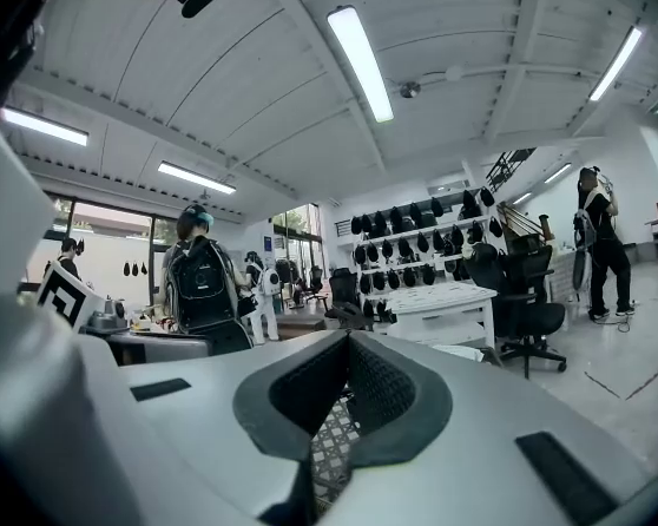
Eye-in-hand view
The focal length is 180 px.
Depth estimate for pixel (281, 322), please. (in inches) Its depth is about 142.8 inches.
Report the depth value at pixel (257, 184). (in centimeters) Around 325.1 centimeters.
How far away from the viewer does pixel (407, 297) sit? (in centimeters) Roughly 121.8 centimeters from the viewpoint.
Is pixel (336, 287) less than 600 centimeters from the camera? Yep
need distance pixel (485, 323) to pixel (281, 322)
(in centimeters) Just about 350.1 centimeters.
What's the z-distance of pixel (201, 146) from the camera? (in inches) Its depth is about 74.7 inches.
